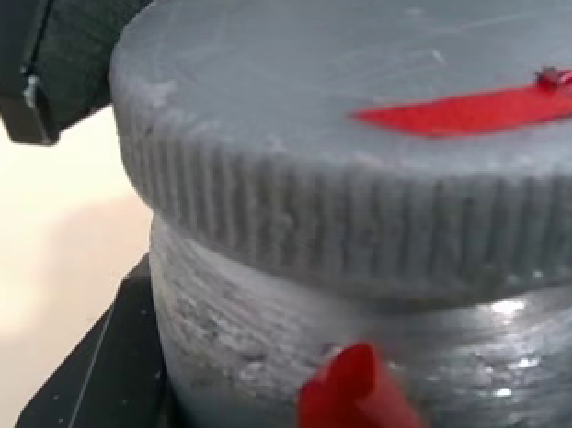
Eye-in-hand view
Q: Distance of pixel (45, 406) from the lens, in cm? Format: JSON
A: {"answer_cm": 6.5}
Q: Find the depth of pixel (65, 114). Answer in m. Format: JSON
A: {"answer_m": 0.066}
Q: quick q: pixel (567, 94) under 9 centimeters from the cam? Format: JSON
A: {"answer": true}
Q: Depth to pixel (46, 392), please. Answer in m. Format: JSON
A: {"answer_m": 0.066}
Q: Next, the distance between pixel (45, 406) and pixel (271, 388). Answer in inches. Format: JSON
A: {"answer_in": 0.9}
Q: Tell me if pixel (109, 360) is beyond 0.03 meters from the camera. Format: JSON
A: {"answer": true}
